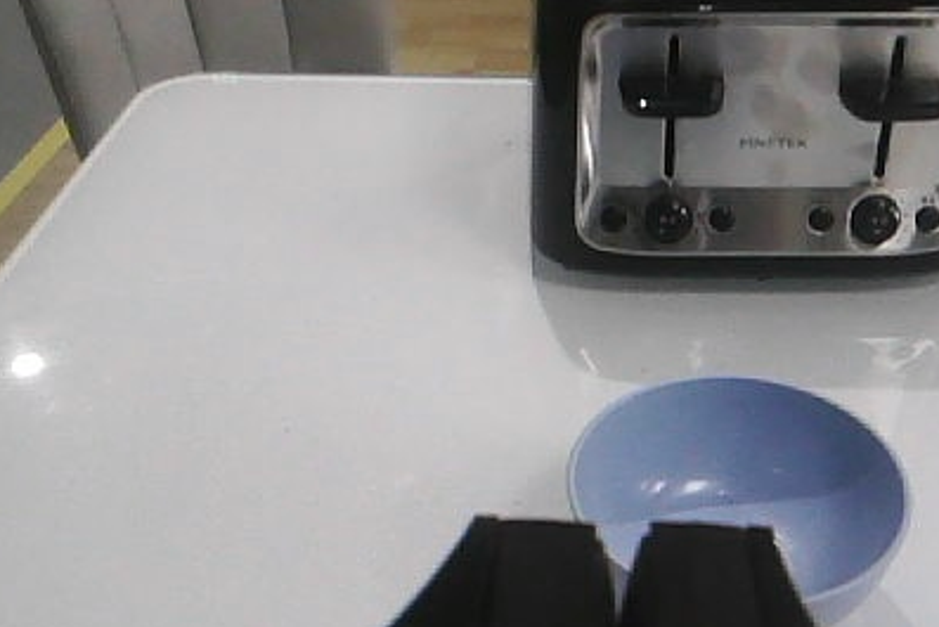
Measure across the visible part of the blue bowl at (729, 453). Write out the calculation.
Actual span ~ 13.2 cm
Opposite edges: (579, 443), (901, 531)
Apparent span = sqrt((901 - 579)**2 + (531 - 443)**2) = 334 px
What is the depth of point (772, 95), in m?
0.60
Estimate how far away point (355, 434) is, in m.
0.56
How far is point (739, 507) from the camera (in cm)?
51.1
